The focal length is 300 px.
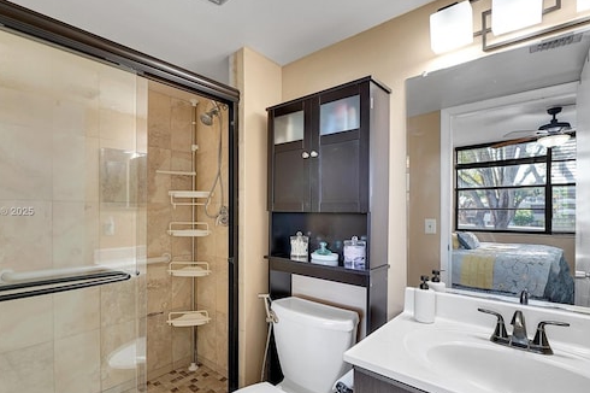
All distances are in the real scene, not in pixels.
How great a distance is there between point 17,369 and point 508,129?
246 cm

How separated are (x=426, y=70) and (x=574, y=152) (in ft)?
2.17

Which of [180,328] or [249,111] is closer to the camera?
[249,111]

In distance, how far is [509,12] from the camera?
4.24ft

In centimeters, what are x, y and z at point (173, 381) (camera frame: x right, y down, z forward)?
(-91, 138, 212)

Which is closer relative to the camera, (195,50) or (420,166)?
(420,166)

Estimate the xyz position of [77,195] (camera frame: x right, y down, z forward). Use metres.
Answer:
(-1.12, 0.00, 1.46)

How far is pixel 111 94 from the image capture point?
1.54 metres

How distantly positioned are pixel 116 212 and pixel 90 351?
2.60 feet

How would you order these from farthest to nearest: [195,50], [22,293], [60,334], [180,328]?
[180,328] → [195,50] → [60,334] → [22,293]

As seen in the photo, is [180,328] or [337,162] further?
[180,328]

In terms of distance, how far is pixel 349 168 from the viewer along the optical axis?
1541 millimetres

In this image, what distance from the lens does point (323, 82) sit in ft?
6.22

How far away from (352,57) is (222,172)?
41.9 inches

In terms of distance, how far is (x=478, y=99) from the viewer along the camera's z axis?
4.61ft

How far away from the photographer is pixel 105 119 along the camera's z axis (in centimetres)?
157

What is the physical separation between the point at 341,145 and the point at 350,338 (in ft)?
3.06

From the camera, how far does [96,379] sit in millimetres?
1542

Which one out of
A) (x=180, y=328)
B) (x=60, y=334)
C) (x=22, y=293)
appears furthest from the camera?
(x=180, y=328)

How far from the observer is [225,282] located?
6.82ft

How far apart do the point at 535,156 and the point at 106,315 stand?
2.17 metres

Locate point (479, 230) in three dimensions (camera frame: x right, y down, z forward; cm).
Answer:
(77, 15, 137)

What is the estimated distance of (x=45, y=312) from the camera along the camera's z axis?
4.60 feet
